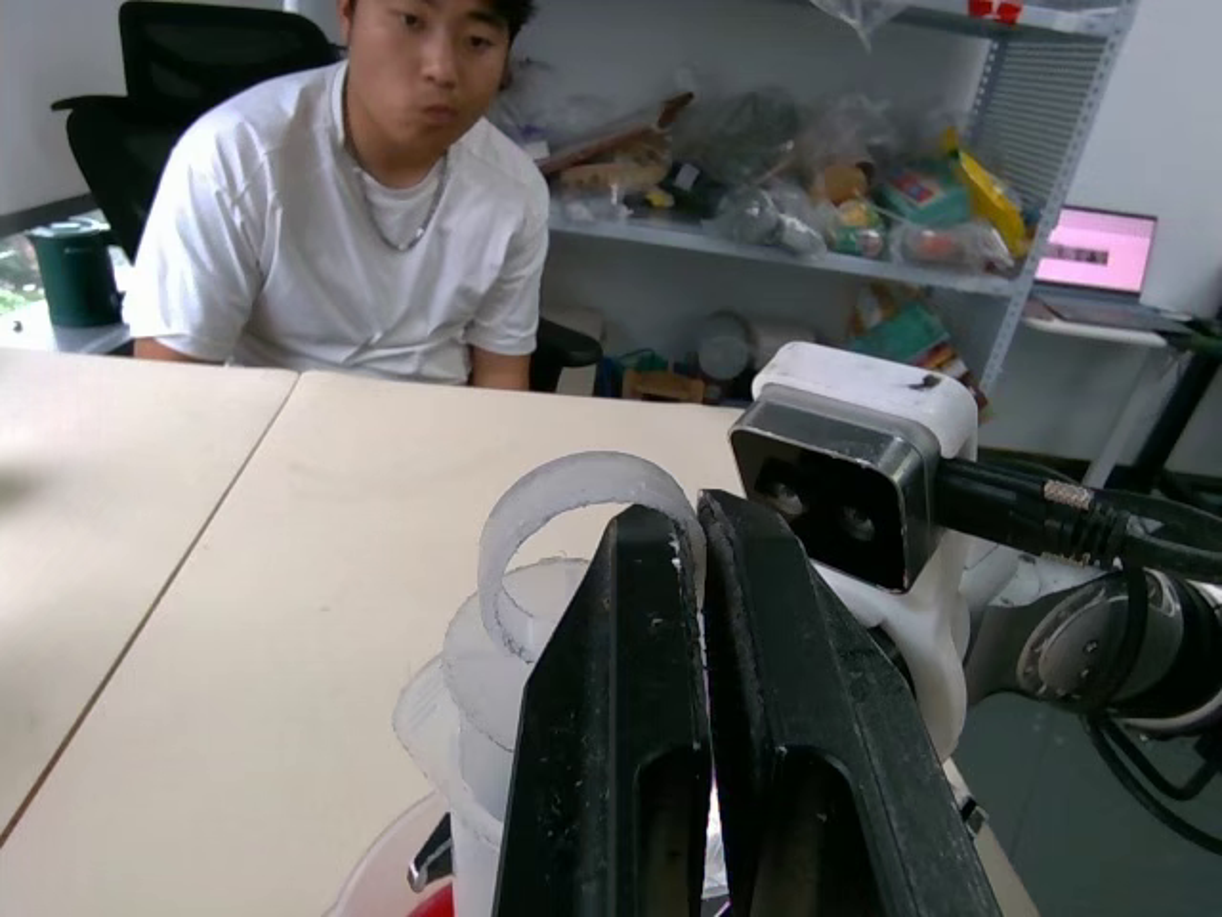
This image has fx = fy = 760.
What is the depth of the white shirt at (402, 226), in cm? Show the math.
Real size ≈ 41.7 cm
Opposite edges: (157, 199), (546, 243)
Size in pixels = √((546 − 157)² + (243 − 199)²) = 391 px
Depth = focal length × real size ÷ size in pixels = 760 × 41.7 ÷ 391 = 81.1 cm
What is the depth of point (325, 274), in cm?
82.0
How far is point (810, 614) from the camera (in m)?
0.07
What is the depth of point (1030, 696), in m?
0.25
